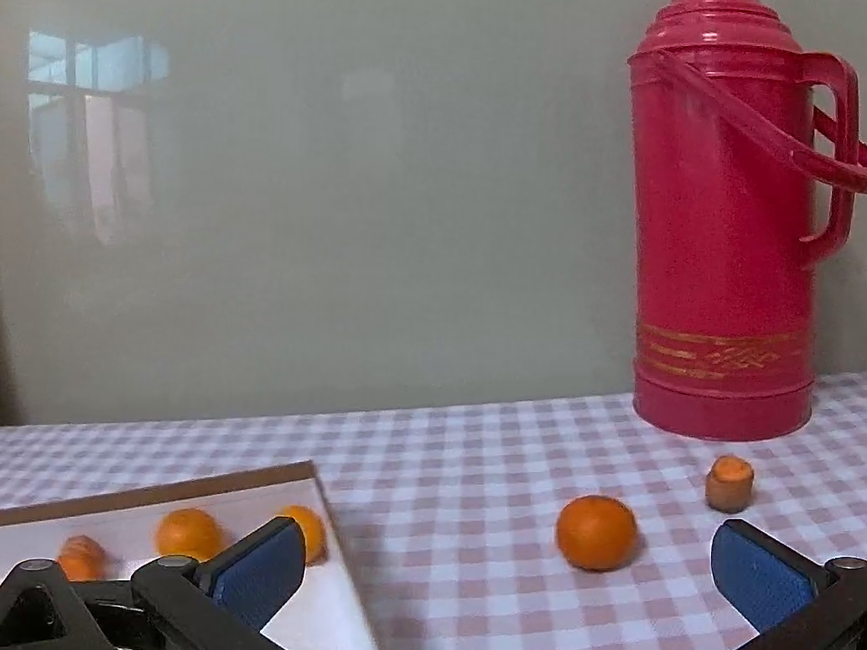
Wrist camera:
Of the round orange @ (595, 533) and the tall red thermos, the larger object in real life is the tall red thermos.
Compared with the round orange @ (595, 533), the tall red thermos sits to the right in the photo.
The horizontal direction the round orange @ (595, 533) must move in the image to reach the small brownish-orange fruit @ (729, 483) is right.
